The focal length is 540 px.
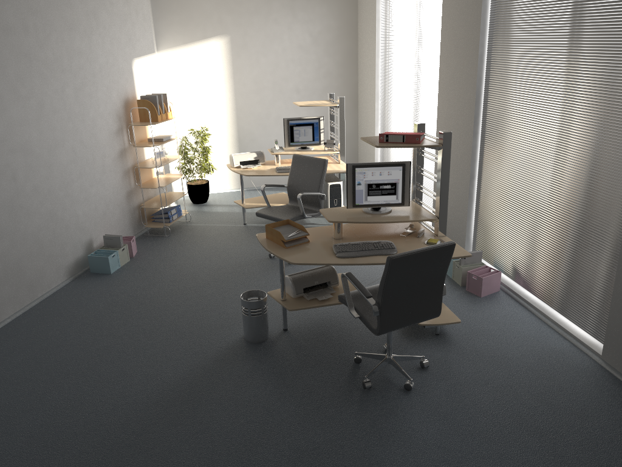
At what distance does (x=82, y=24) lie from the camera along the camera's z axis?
5538 mm

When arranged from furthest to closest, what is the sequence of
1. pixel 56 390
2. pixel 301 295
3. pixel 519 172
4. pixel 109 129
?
pixel 109 129
pixel 519 172
pixel 301 295
pixel 56 390

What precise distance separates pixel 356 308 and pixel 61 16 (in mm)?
4101

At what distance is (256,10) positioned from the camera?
779 centimetres

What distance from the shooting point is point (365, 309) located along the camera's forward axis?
364 cm

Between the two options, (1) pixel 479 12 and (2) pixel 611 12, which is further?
(1) pixel 479 12

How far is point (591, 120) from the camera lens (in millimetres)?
3819

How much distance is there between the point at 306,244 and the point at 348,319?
2.65ft

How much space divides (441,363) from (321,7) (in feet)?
19.5

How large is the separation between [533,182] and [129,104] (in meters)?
4.60

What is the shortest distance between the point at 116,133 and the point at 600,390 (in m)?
5.39

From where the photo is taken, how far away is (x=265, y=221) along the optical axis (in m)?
7.12

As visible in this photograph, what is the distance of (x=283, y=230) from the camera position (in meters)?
4.37

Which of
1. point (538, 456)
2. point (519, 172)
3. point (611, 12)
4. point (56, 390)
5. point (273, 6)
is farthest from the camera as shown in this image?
point (273, 6)

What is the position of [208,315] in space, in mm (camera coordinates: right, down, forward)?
(-898, 722, 4728)

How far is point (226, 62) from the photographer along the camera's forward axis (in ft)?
26.0

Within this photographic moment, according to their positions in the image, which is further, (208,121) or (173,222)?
(208,121)

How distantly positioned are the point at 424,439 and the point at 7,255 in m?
3.81

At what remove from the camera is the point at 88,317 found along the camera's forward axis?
4.78 m

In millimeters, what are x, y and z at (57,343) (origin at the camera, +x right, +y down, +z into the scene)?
(-2062, 891, 4380)

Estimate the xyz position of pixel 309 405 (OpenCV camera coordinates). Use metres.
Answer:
(-0.01, 1.13, 3.54)

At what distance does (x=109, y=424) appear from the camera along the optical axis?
11.2 ft

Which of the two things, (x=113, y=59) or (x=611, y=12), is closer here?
(x=611, y=12)
